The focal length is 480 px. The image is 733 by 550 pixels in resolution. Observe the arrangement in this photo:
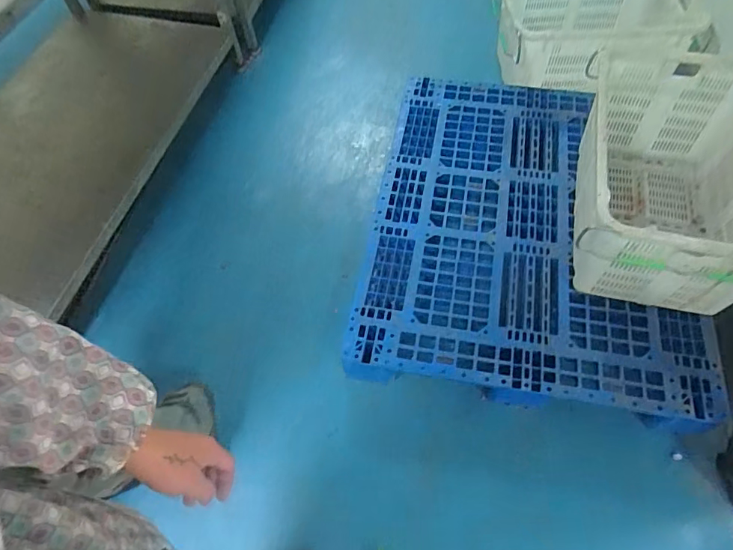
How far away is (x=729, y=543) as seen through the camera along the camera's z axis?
1.14 m

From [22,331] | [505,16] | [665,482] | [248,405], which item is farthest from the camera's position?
[505,16]

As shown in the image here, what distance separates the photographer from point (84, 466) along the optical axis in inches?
17.41

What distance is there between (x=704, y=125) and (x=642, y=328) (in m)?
0.67

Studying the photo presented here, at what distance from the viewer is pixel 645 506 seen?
3.938 feet

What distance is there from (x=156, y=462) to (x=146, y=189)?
145.3cm

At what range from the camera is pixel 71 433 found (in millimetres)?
430

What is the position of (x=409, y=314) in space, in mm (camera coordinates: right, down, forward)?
(121, 111, 1365)

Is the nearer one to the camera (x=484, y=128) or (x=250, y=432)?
(x=250, y=432)

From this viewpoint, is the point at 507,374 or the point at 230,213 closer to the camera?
the point at 507,374

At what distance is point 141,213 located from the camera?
1.74 meters

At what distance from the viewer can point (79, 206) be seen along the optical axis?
1.69 meters

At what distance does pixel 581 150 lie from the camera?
149.5 centimetres

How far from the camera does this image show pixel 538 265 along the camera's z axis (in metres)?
1.41

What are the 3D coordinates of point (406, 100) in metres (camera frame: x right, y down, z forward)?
(0.146, -0.638, 1.770)

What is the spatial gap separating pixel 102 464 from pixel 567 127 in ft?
5.39

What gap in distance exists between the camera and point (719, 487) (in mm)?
1194

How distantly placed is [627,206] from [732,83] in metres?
0.41

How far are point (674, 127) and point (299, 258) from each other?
1.27 metres

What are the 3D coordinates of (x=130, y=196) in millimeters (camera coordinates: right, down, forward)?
(-833, -277, 1749)

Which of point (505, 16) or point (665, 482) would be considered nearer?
point (665, 482)

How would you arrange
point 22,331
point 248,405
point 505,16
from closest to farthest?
1. point 22,331
2. point 248,405
3. point 505,16

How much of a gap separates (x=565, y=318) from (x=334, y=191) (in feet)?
2.96
